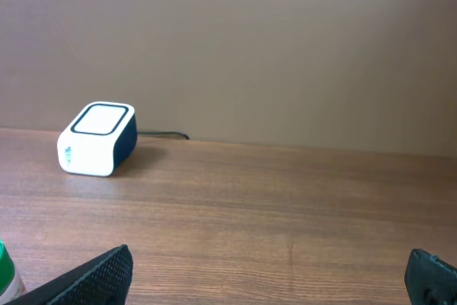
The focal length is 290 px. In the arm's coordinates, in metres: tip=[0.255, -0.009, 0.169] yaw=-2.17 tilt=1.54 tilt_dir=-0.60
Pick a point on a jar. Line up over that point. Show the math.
Jar: at (6, 285)
Going straight down, the gripper lands: below the picture
Offset right in the picture ≈ -0.181 m
Offset up in the picture ≈ 0.074 m
Picture right, in the arm's axes = (cos(yaw), sin(yaw)) = (cos(-2.17), sin(-2.17)) = (-0.564, -0.826)
Picture up, in the arm's axes = (-sin(yaw), cos(yaw)) = (0.826, -0.564)
Move = offset right × picture right + offset up × picture up = -0.181 × (-0.564, -0.826) + 0.074 × (0.826, -0.564) = (0.163, 0.108) m
Target = tip + move = (0.255, -0.009) + (0.163, 0.108) = (0.418, 0.099) m
Distance to move = √(0.163² + 0.108²) = 0.196 m
Lined up before the move (within 0.02 m)? 0.196 ≥ 0.02, so no
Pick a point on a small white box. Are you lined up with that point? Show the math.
Small white box: at (97, 143)
Going straight down, the gripper lands: below the picture
Offset right in the picture ≈ -0.259 m
Offset up in the picture ≈ 0.334 m
Picture right, in the arm's axes = (cos(yaw), sin(yaw)) = (cos(-2.17), sin(-2.17)) = (-0.564, -0.826)
Picture up, in the arm's axes = (-sin(yaw), cos(yaw)) = (0.826, -0.564)
Move = offset right × picture right + offset up × picture up = -0.259 × (-0.564, -0.826) + 0.334 × (0.826, -0.564) = (0.422, 0.026) m
Target = tip + move = (0.255, -0.009) + (0.422, 0.026) = (0.677, 0.017) m
Distance to move = √(0.422² + 0.026²) = 0.423 m
Lined up (within 0.02 m)? 0.423 ≥ 0.02, so no
